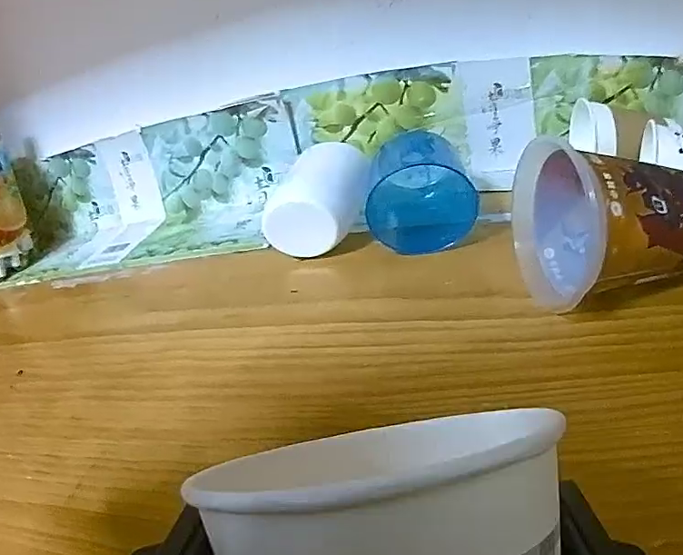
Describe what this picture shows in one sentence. A gripper is at a large white cup in the foreground, with white, blue and brown printed cups further back in front of cardboard printed with green fruit.
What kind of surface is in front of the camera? It is a brown surface with a wood grain.
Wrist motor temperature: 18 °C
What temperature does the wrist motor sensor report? The wrist motor temperature is 18 °C.
Would the white cup at column 311, row 212 be more than 50 centimeters from the camera in this shot? Reply YES or NO. NO.
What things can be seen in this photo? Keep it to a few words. Several cups, fruit-printed cardboard, and a gripper
